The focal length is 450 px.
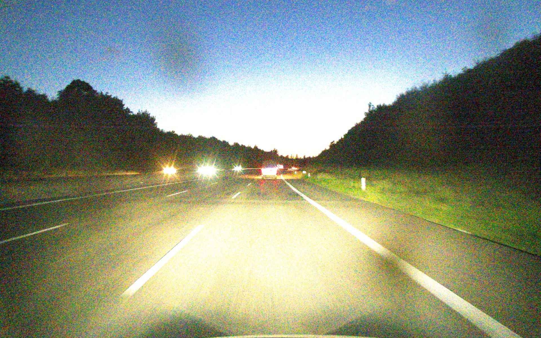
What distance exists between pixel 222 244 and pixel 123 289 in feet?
11.2

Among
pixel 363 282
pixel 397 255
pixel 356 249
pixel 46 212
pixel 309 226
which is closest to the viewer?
pixel 363 282

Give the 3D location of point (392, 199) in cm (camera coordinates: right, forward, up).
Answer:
(529, 2048, -144)

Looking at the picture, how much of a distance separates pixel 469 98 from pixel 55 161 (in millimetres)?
62137

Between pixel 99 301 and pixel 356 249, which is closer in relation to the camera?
pixel 99 301

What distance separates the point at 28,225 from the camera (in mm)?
11227

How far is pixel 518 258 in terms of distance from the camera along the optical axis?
7.90 metres

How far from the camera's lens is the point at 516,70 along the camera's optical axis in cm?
3487

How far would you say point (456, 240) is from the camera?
31.8 feet

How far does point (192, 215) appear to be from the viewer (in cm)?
1402

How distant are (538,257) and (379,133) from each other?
1973 inches

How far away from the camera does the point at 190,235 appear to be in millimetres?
9877

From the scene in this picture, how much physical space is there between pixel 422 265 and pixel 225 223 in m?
6.01

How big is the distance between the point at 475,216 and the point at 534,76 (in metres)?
22.5

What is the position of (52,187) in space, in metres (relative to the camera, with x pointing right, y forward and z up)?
(-10.58, 21.65, -0.98)

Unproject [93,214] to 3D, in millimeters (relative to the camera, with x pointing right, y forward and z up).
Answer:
(-5495, 13782, -1394)

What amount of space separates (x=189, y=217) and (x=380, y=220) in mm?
5657

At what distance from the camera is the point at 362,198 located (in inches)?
929

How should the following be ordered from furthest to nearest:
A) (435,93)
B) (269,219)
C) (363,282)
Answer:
(435,93)
(269,219)
(363,282)

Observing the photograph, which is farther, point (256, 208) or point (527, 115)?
point (527, 115)

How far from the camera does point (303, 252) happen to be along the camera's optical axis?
320 inches

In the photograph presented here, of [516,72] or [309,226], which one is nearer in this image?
[309,226]

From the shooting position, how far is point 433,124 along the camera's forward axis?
35.5 metres
